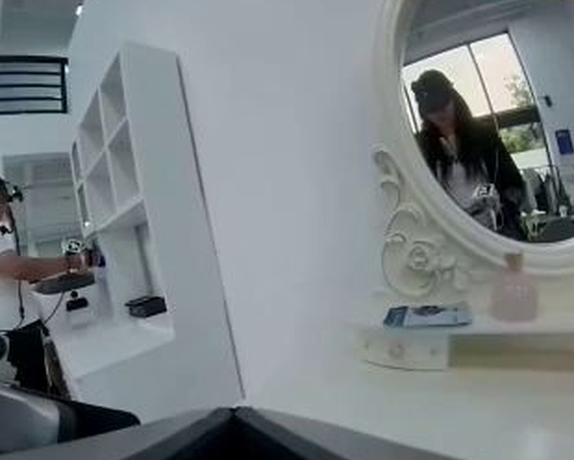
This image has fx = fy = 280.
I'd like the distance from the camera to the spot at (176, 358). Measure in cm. Roughly 84.9 centimeters from the viewpoint.
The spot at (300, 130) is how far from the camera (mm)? The spot at (300, 130) sits about 728 millimeters away.
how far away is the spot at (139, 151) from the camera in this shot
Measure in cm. It's roughly 88.2 centimeters from the lens.
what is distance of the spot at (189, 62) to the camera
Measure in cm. Estimated at 101.7 centimeters.
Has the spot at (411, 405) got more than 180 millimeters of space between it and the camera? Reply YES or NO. YES
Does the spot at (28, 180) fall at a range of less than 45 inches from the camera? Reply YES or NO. NO
